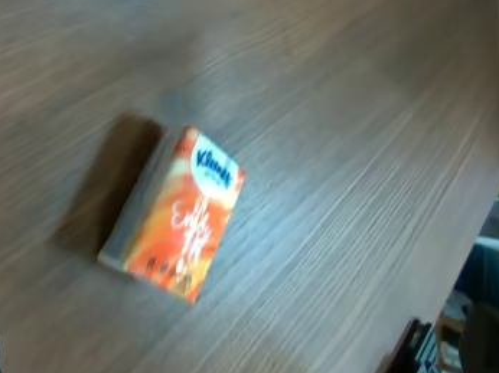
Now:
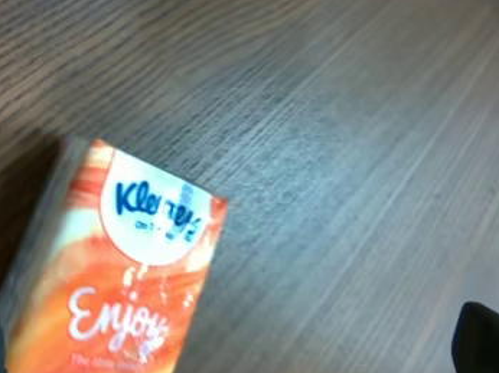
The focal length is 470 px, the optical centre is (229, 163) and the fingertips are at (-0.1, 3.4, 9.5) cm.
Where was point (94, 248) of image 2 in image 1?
[185, 181]
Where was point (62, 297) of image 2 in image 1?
[170, 203]
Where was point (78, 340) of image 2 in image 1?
[174, 227]
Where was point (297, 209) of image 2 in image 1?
[277, 195]
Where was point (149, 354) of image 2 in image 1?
[202, 247]
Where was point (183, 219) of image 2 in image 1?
[225, 176]
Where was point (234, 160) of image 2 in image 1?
[244, 156]
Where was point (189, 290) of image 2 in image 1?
[223, 218]
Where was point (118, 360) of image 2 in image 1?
[189, 244]
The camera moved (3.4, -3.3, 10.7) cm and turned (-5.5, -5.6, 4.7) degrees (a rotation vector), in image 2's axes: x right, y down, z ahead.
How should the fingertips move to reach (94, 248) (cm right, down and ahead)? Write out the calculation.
In image 1: (185, 181)
Lens distortion: small
Corrected for the turn = (185, 181) rotated by (5.5, 5.6, -4.7) degrees = (231, 138)
Shift in x = 231 - 94 = 137 px
Pixels from centre = 231 - 229 = 2 px
Depth = (focal length · move right - pixels from centre · move ahead) / shift = (470 · 3.4 - 2 · 10.7) / 137 = (1598 - 21.4) / 137 = 1576.6 / 137 = 11.5 cm
Right of the camera = (x - centre x) · depth / focal length = (94 - 229) · 11.5 / 470 = -3.3 cm
Down from the camera = (y - centre y) · depth / focal length = (248 - 163) · 11.5 / 470 = 2.1 cm
From the fingertips = (right, down, depth) - fingertips = (-3.3, 2.1, 11.5) - (-0.1, 3.4, 9.5) = (-3.2, -1.3, 2.0) cm
Between the fingers? no
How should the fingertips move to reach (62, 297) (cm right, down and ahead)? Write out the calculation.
In image 1: (170, 203)
Lens distortion: small
Corrected for the turn = (170, 203) rotated by (5.5, 5.6, -4.7) degrees = (218, 160)
Shift in x = 218 - 62 = 156 px
Pixels from centre = 218 - 229 = -11 px
Depth = (focal length · move right - pixels from centre · move ahead) / shift = (470 · 3.4 - (-11) · 10.7) / 156 = (1598 - (-117.7)) / 156 = 1715.7 / 156 = 11.0 cm
Right of the camera = (x - centre x) · depth / focal length = (62 - 229) · 11.0 / 470 = -3.9 cm
Down from the camera = (y - centre y) · depth / focal length = (297 - 163) · 11.0 / 470 = 3.1 cm
From the fingertips = (right, down, depth) - fingertips = (-3.9, 3.1, 11.0) - (-0.1, 3.4, 9.5) = (-3.8, -0.3, 1.5) cm
Between the fingers? maybe
